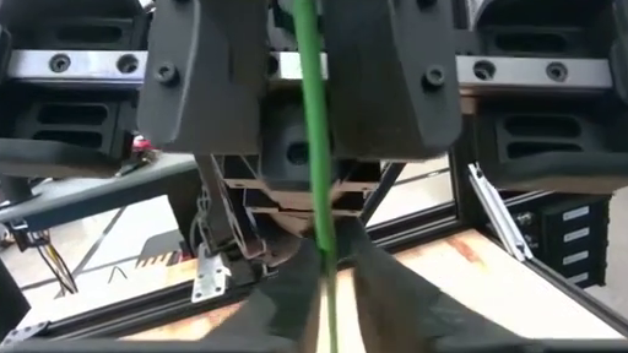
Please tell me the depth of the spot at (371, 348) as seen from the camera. Roughly 86mm.
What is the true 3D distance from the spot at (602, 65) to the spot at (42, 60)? Roughly 160mm.
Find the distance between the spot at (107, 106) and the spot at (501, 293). Roughly 492mm.
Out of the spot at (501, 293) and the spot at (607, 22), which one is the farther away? The spot at (501, 293).
